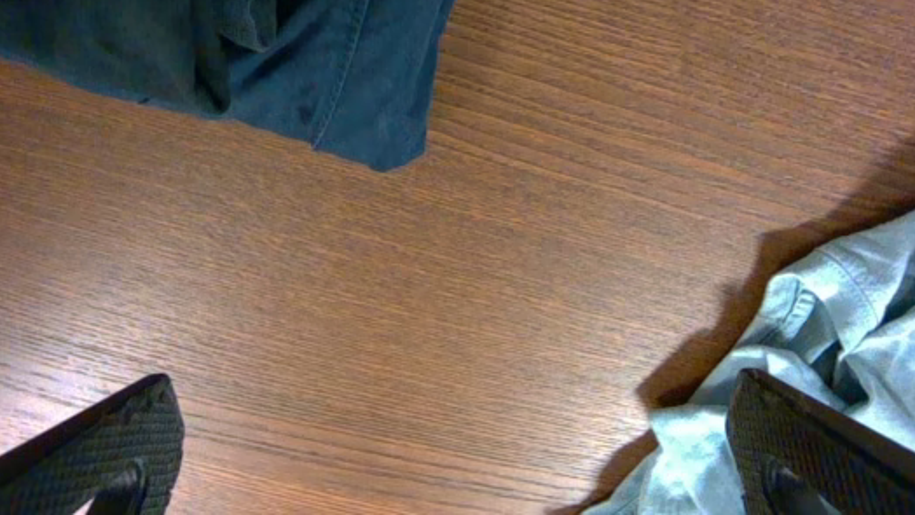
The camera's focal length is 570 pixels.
Input: If you swept your gaze across the photo from one side edge to the other, which edge, left or right, should you start from to reach the dark blue cloth at pixel [241, 2] as late as possible?
Output: right
Input: If the camera were level and pointing due south, would the light garment at pixel [882, 330] be toward the west or east?
Output: west
